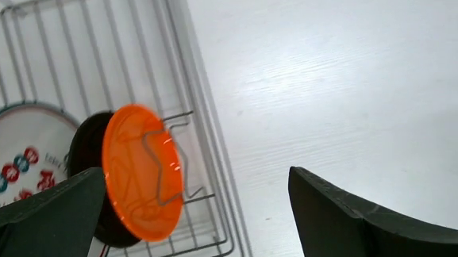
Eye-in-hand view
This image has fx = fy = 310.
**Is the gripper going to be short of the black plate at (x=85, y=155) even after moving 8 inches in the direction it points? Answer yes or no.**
No

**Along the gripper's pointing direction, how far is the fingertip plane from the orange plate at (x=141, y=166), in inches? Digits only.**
4.0

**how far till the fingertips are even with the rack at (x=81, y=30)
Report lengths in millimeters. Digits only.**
296

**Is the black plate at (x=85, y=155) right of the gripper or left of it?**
left

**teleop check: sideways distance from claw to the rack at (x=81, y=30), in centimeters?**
16.2 left

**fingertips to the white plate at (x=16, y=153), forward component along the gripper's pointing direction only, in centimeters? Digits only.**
9.5

